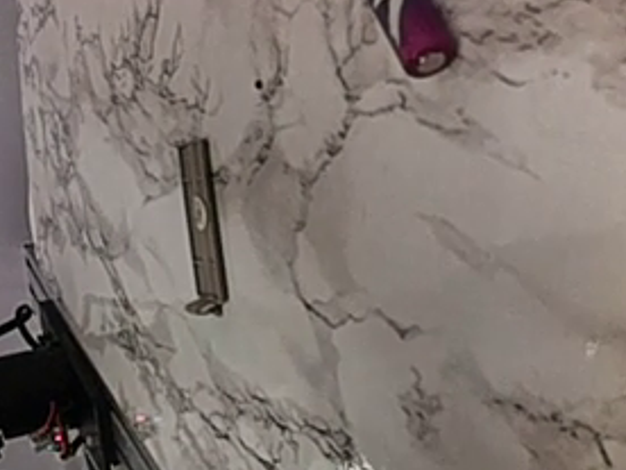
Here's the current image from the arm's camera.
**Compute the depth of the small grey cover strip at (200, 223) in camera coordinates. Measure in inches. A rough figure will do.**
About 10 in.

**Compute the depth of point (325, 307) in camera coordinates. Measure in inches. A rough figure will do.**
About 8 in.

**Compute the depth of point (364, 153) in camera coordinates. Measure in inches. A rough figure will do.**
About 7 in.

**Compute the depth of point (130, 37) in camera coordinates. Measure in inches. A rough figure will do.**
About 13 in.

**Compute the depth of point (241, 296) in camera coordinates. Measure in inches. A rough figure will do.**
About 10 in.

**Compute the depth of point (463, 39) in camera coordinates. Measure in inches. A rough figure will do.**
About 5 in.

